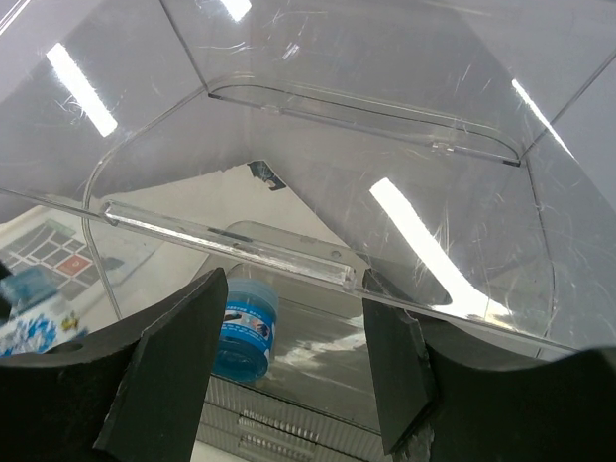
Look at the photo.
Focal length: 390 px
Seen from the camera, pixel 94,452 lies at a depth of 6.5 centimeters.
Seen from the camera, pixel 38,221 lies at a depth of 64.0 centimeters.
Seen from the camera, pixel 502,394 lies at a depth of 4.6 centimeters.
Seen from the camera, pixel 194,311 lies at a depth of 11.0 centimeters.
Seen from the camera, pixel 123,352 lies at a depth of 7.2 centimeters.
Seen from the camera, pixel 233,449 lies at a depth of 39.0 centimeters.
